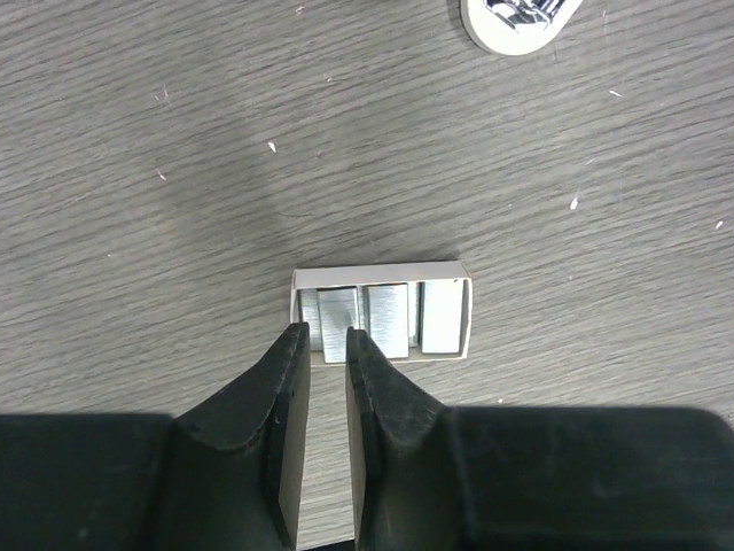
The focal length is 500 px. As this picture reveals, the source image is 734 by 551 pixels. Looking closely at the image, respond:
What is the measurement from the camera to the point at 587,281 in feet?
0.563

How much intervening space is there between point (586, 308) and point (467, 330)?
4.8cm

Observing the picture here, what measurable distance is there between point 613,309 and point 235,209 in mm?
132

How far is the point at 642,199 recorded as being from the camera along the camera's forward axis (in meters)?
0.160

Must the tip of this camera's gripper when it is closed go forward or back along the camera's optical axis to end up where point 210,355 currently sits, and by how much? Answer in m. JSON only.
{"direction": "forward", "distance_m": 0.024}

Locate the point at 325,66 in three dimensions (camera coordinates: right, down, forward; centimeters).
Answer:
(-1.2, -5.8, 13.6)

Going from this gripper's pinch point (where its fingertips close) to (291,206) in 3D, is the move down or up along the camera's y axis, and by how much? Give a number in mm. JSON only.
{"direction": "up", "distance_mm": 40}

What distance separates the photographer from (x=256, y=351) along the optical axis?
6.83 inches

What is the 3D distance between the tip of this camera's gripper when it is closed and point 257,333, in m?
0.033

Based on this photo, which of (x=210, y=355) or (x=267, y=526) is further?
(x=210, y=355)

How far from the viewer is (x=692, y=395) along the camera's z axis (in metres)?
0.197

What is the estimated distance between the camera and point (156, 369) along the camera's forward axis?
17.4cm

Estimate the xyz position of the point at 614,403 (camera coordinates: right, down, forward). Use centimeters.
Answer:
(9.4, 4.9, 19.5)

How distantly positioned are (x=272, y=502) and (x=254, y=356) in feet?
0.356

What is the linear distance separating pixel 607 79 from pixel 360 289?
0.304 ft

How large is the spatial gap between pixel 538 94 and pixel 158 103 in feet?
0.354

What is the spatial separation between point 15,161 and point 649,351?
0.221 metres

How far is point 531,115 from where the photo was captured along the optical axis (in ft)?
0.480

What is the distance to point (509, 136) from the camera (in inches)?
5.84

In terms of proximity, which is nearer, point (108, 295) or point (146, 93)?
point (146, 93)

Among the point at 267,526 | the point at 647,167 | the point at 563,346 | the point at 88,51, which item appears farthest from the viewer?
the point at 563,346

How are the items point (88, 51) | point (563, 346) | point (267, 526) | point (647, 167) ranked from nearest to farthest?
1. point (267, 526)
2. point (88, 51)
3. point (647, 167)
4. point (563, 346)

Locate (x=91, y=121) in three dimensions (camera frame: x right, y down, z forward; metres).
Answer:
(-0.079, -0.044, 0.136)

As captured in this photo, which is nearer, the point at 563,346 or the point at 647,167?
the point at 647,167

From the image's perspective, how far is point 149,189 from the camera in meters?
0.146

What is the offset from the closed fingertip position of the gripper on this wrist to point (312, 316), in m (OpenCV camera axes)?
(-0.004, -0.006, 0.010)

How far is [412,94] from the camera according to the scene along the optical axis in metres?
0.141
